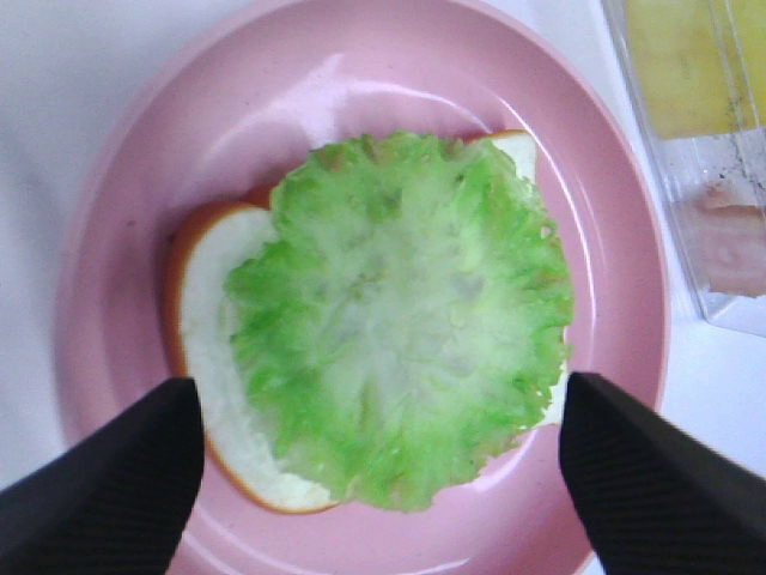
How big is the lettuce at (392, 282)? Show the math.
Actual span ≈ 11.2 cm
Edges: (356, 139), (445, 486)
Span in the image = √((445 - 356)² + (486 - 139)²) = 358 px
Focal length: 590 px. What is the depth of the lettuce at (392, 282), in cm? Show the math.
Distance = focal length × actual span / span in the image = 590 × 11.2 / 358 = 18.5 cm
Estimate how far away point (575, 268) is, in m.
0.23
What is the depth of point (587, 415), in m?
0.11
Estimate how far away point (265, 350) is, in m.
0.16
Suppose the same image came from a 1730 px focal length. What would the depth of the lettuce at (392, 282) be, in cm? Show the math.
Distance = focal length × actual span / span in the image = 1730 × 11.2 / 358 = 54.1 cm
